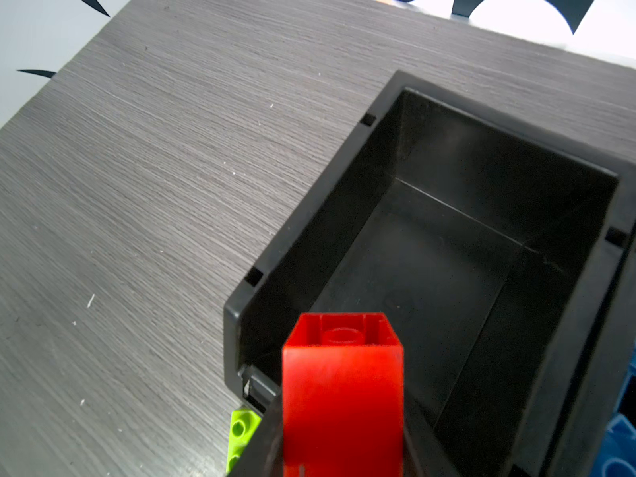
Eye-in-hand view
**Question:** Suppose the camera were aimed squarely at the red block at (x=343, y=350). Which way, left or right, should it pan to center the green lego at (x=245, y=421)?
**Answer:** left

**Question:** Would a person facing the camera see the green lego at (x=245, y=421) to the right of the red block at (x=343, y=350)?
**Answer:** yes

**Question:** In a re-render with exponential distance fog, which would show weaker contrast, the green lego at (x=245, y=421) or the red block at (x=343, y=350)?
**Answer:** the green lego

